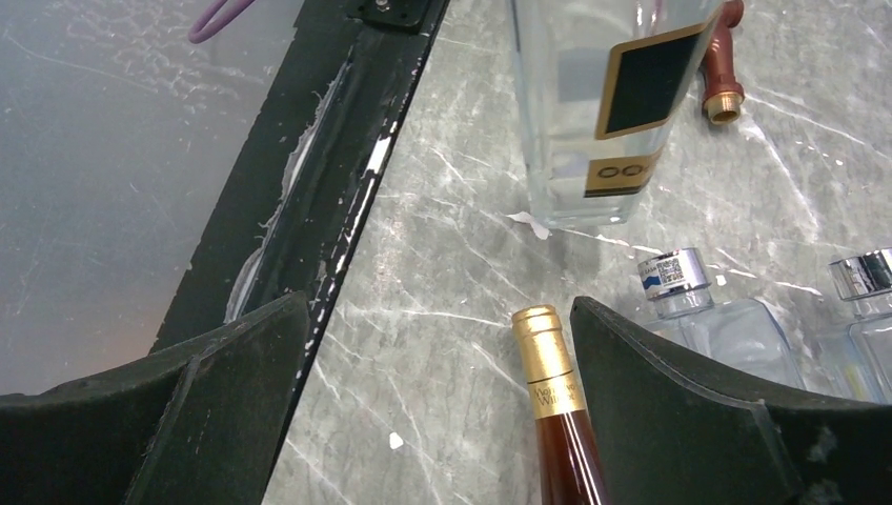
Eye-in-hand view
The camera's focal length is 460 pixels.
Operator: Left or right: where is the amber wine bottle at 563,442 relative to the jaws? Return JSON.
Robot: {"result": "right"}
